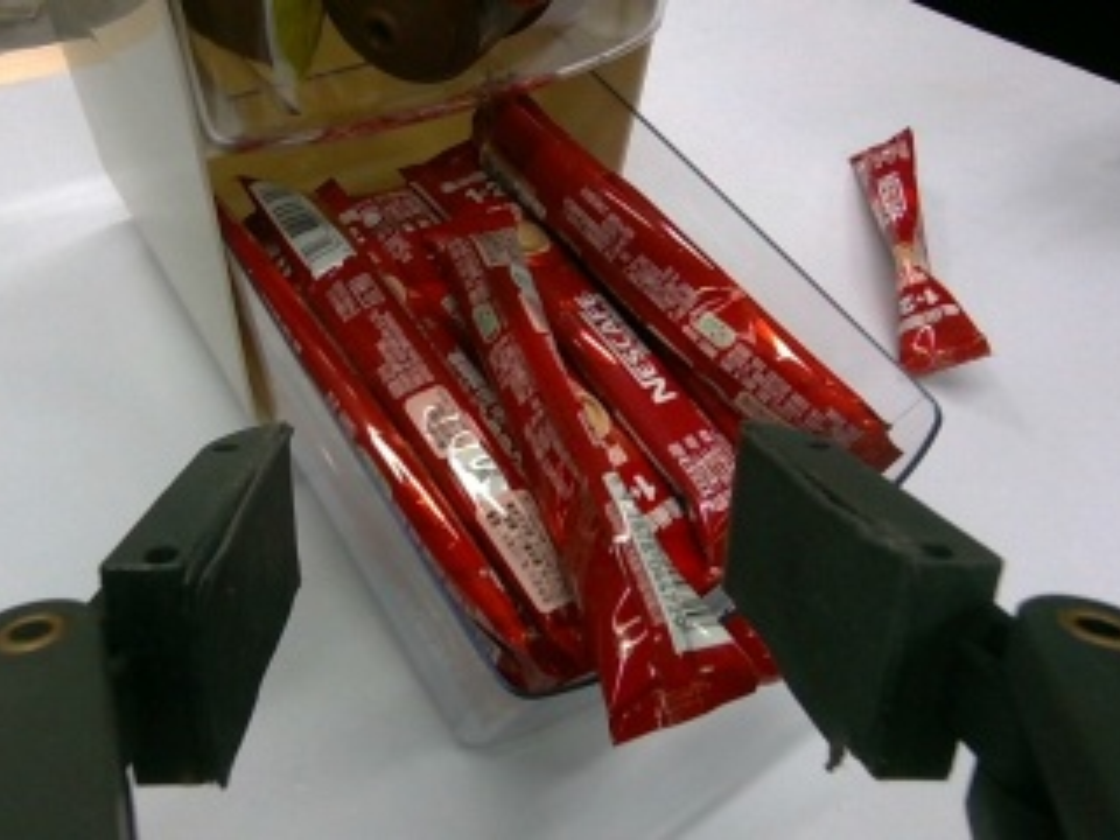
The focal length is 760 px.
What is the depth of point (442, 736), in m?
0.18
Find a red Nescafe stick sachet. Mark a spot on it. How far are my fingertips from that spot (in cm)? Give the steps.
Where the fingertips would meet: pixel (519, 470), depth ≈ 11.4 cm
Red Nescafe stick sachet: pixel (673, 288), depth ≈ 19.5 cm
Ahead = object depth − fingertip depth = 19.5 − 11.4 = 8.1 cm
Right of the fingertips ≈ 4.6 cm
Down from the fingertips ≈ -4.1 cm
Straight-line distance = √(ahead² + right² + down²) = √(8.1² + 4.6² + (-4.1)²) = 10.2 cm
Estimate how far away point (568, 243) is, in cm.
21.2
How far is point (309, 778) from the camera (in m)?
0.17
